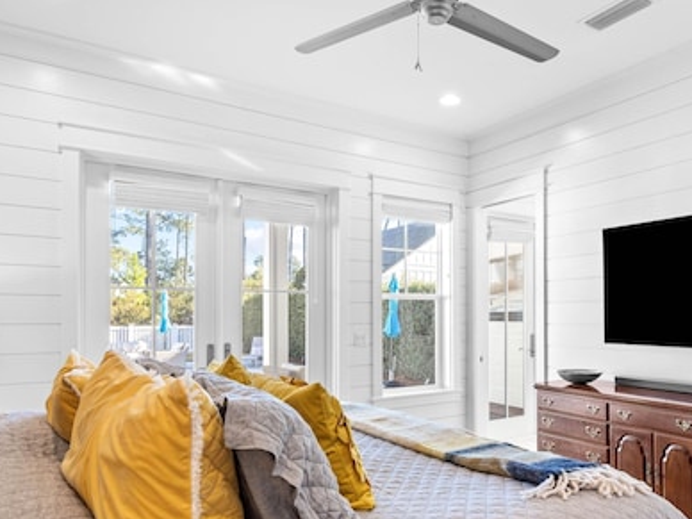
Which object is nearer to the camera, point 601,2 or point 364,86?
point 601,2

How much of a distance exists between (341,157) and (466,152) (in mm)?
1188

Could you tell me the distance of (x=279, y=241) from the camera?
4.34m

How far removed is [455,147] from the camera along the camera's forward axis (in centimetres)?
497

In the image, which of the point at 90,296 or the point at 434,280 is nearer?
the point at 90,296

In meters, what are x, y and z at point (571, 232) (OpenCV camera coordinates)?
(1.53, -0.18, 3.93)

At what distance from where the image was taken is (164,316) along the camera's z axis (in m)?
3.90

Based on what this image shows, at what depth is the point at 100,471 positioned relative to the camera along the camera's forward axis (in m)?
1.11

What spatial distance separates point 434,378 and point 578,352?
53.6 inches

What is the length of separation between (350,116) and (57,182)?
6.38 ft

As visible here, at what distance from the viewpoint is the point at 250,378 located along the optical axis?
1.91 m

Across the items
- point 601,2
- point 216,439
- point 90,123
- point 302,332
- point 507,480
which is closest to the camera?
point 216,439

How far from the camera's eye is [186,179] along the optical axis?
13.3 feet

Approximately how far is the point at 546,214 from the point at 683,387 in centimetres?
161

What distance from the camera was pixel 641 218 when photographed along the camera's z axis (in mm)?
3472

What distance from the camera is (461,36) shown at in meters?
3.28

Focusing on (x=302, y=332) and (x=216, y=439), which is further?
(x=302, y=332)

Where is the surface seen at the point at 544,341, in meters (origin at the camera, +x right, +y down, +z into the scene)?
(1.41, 0.58, 4.08)

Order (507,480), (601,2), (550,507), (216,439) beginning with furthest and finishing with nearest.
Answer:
(601,2)
(507,480)
(550,507)
(216,439)

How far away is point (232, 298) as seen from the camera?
160 inches

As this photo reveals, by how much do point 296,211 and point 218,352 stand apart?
114 centimetres

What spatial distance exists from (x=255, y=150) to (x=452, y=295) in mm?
1888

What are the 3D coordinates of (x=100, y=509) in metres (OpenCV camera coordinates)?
(-0.43, 0.44, 1.08)
